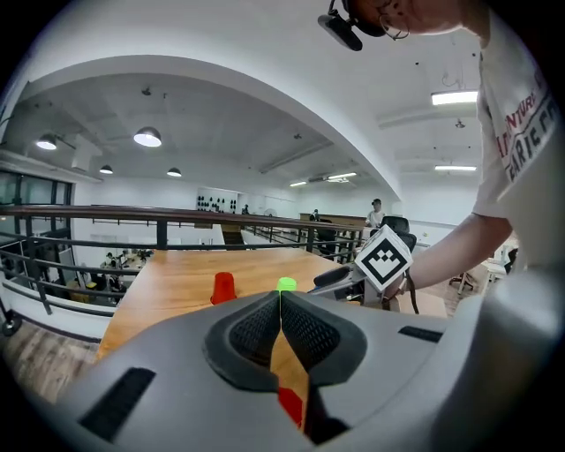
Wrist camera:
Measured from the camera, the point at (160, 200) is 443 cm away.
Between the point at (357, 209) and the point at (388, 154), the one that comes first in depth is the point at (388, 154).
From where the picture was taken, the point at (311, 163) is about 488 cm away.
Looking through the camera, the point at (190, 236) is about 523 cm away.
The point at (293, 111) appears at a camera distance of 111 cm.
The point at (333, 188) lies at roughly 544 cm from the camera.
